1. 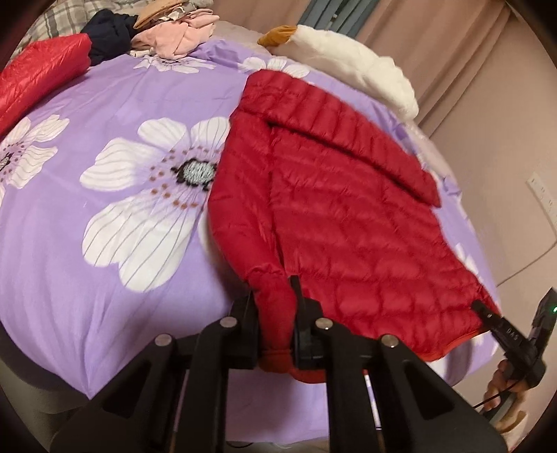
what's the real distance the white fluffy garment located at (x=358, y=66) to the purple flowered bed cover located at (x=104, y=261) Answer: 779 mm
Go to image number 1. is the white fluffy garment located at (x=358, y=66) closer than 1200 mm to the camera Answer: yes
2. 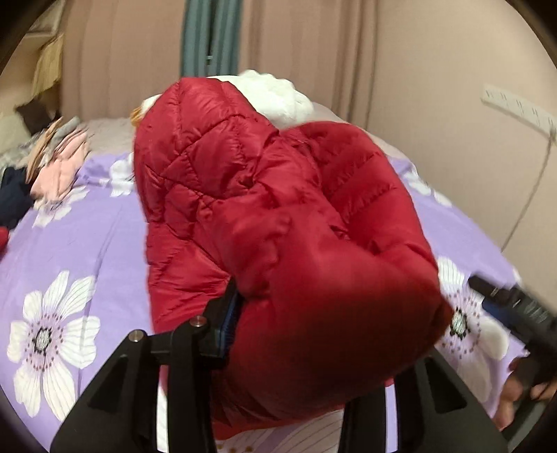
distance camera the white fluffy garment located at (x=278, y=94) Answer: 547 mm
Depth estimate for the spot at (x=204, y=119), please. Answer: 105 mm
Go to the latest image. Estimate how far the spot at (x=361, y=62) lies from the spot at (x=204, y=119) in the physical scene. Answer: 1567 mm
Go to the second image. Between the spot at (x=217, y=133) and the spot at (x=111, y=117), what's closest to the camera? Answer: the spot at (x=217, y=133)
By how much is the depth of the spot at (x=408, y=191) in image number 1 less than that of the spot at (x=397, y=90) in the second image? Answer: 684 mm
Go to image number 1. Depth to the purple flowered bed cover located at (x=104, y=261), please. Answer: 118 mm
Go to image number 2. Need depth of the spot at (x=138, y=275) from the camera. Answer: 236 mm
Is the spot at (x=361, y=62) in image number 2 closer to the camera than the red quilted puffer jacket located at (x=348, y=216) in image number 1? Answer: no
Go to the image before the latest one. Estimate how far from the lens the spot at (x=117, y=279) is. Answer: 117 mm
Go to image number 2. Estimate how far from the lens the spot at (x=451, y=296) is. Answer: 218 mm
